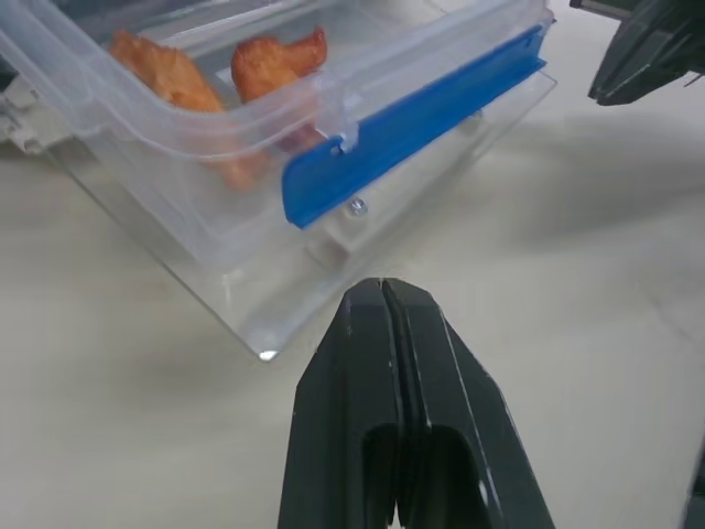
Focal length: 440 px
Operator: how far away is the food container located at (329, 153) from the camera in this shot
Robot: around 13.0 cm
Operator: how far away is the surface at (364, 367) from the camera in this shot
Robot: around 6.3 cm
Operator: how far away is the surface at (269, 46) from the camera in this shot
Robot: around 19.5 cm
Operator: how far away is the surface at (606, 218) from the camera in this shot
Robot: around 22.5 cm
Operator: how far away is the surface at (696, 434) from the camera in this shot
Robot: around 16.9 cm
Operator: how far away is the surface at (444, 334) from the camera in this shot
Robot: around 7.1 cm
